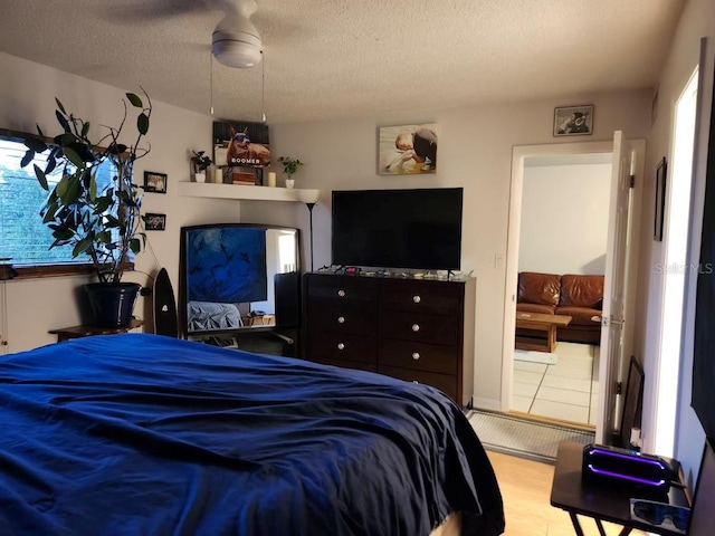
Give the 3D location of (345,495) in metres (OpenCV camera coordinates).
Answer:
(-0.03, 0.54, 1.14)

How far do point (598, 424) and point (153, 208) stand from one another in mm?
3386

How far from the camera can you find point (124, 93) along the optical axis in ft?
11.1

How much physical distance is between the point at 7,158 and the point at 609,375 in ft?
12.1

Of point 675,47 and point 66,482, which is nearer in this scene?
point 66,482

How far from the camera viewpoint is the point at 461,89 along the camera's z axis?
3254 mm

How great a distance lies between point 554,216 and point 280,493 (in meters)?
6.31

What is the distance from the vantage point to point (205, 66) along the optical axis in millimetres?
2850

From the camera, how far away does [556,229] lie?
6527mm

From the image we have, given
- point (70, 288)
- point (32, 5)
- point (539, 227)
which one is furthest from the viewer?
point (539, 227)

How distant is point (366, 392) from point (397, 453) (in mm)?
309

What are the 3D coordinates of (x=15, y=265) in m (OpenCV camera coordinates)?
(-2.00, -0.02, 2.80)

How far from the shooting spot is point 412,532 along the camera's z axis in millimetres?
1306

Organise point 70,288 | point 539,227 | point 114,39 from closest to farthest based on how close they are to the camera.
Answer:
point 114,39, point 70,288, point 539,227

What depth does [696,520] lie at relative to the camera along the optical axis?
1188mm

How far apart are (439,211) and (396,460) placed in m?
2.53

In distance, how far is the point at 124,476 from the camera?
1.10m

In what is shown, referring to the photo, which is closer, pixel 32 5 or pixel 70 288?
pixel 32 5

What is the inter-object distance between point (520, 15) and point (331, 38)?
0.90m

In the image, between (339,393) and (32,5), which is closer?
(339,393)

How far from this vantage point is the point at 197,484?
3.50 feet

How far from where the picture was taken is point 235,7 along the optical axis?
2.03 metres

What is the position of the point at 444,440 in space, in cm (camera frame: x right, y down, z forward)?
(30, 60, 167)
